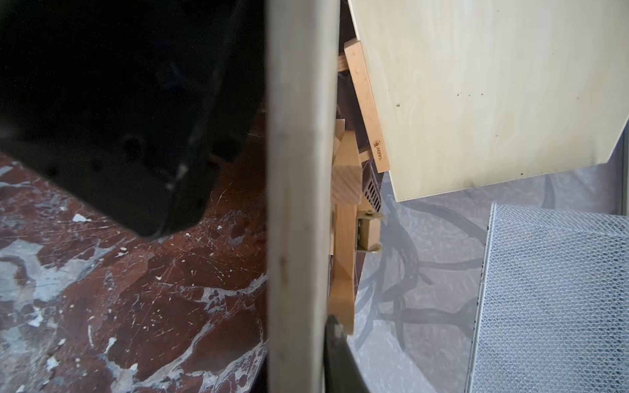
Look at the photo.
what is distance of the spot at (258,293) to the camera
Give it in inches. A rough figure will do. 10 inches
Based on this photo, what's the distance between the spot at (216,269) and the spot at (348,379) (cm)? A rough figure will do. 19 centimetres
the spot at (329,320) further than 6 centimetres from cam yes
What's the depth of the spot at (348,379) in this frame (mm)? 62 millimetres
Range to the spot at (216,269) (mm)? 221 millimetres
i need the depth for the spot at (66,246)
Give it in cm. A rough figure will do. 14 centimetres
